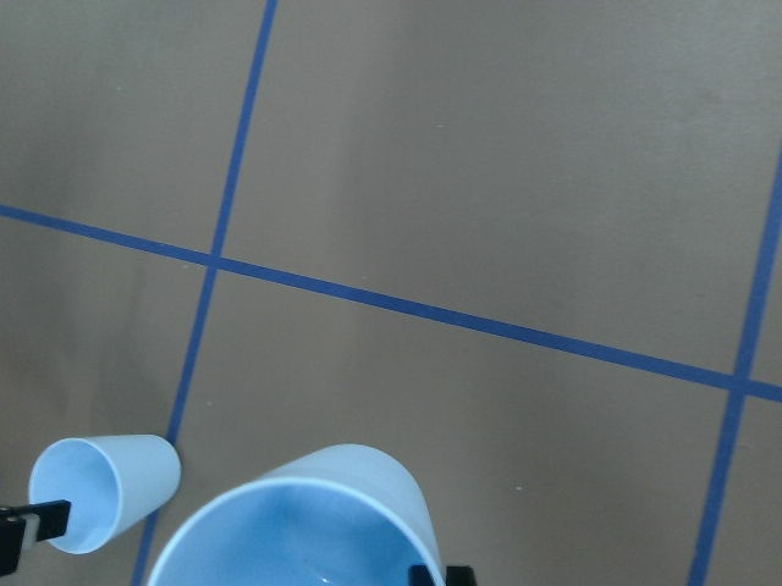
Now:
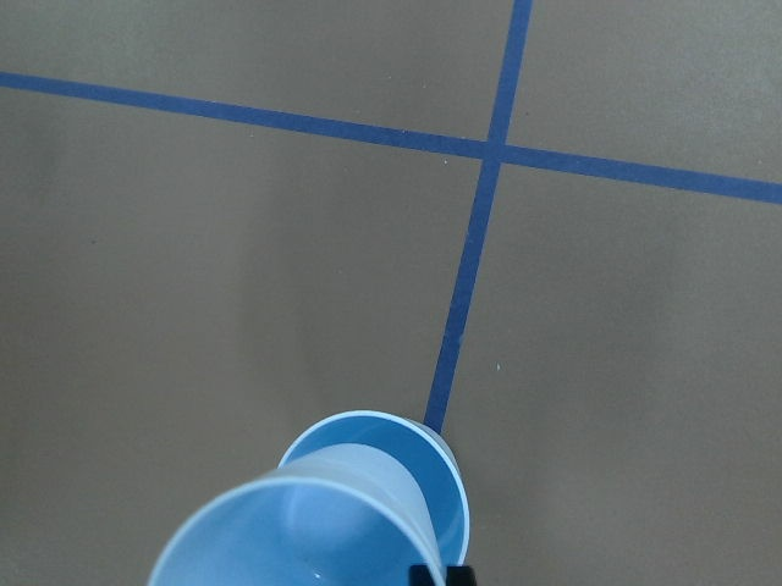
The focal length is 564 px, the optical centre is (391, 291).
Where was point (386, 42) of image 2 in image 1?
[156, 181]
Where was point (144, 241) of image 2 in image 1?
[11, 309]
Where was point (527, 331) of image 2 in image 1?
[225, 380]
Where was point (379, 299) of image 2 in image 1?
[144, 355]
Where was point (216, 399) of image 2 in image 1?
[50, 415]
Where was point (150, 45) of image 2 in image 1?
[16, 174]
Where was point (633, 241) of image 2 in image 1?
[288, 325]
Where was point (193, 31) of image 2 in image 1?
[42, 165]
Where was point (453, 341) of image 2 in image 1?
[184, 384]
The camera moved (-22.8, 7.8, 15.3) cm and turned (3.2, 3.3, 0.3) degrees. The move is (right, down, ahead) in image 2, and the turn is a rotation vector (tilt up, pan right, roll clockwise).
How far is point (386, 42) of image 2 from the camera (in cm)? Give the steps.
Same point in image 1: (156, 181)
Lens distortion: small
Corrected for the turn = (156, 181) rotated by (-3.2, -3.3, -0.3) degrees = (119, 212)
Disparity in x = 119 - 386 = -267 px
Pixels from centre = 119 - 391 = -272 px
Depth = (focal length · move right - pixels from centre · move ahead) / disparity = (564 · (-22.8) - (-272) · 15.3) / (-267) = (-12859.2 - (-4161.6)) / (-267) = -8697.6 / (-267) = 32.6 cm
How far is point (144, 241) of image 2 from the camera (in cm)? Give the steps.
Same point in image 1: (11, 309)
Lens distortion: small
Corrected for the turn = (11, 309) rotated by (-3.2, -3.3, -0.3) degrees = (-39, 344)
Disparity in x = -39 - 144 = -183 px
Pixels from centre = -39 - 391 = -430 px
Depth = (focal length · move right - pixels from centre · move ahead) / disparity = (564 · (-22.8) - (-430) · 15.3) / (-183) = (-12859.2 - (-6579)) / (-183) = -6280.2 / (-183) = 34.3 cm
